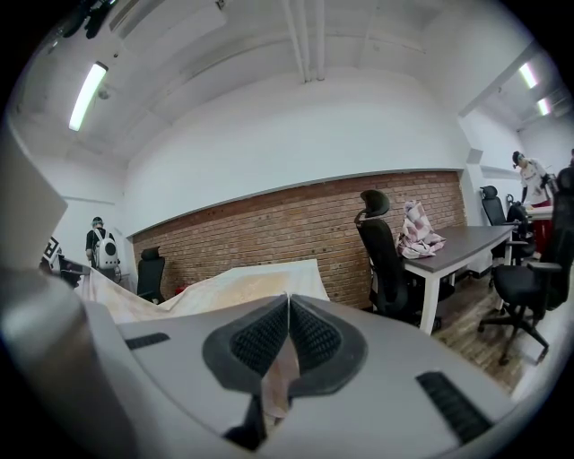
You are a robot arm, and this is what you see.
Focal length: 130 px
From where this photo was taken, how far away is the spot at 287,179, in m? 1.273 meters
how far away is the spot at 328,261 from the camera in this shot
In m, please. 1.344 meters
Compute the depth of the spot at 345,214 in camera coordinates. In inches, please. 51.8 inches
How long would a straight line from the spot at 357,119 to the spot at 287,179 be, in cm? 107.3 centimeters
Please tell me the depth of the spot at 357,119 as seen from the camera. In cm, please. 114.5 centimeters
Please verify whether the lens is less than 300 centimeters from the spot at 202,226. yes
